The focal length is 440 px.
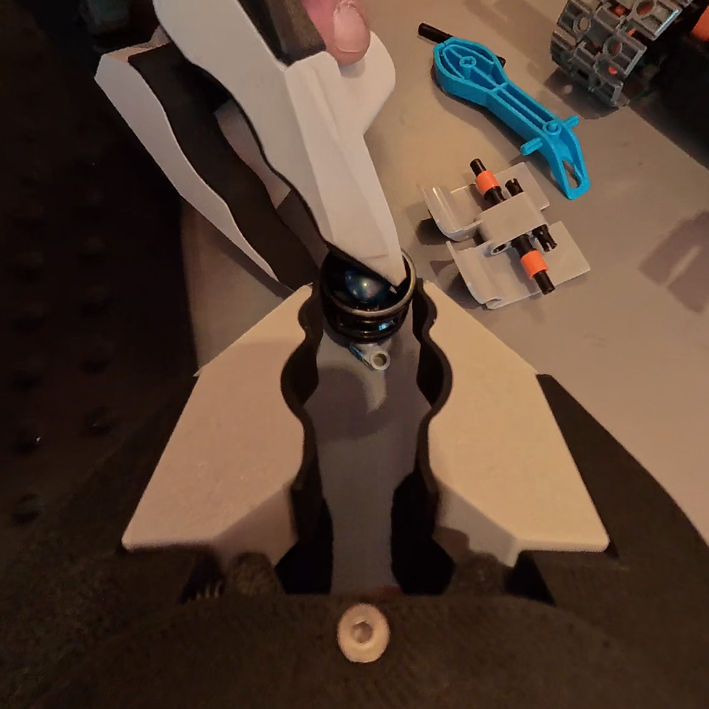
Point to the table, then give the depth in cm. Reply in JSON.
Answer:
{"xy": [697, 428], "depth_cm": 15.0}

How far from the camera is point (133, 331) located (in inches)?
6.20

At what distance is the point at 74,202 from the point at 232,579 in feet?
0.567

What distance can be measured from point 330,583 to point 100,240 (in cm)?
14.8

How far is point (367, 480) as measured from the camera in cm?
15.6

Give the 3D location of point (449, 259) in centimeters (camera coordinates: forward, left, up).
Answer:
(17.6, -3.9, 3.9)

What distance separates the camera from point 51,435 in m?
0.150

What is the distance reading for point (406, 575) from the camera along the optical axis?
0.483 feet

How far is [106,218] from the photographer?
6.74 inches

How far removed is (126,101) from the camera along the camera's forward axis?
0.135 meters

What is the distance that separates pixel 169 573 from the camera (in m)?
0.061

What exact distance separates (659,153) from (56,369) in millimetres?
252

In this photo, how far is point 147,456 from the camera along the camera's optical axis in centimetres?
7.7

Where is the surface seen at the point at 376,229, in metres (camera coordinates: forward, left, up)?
(0.121, -0.006, 0.036)

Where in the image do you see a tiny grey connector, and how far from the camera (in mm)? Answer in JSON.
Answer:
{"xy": [378, 359], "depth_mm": 165}

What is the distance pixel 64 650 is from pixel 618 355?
0.171 metres
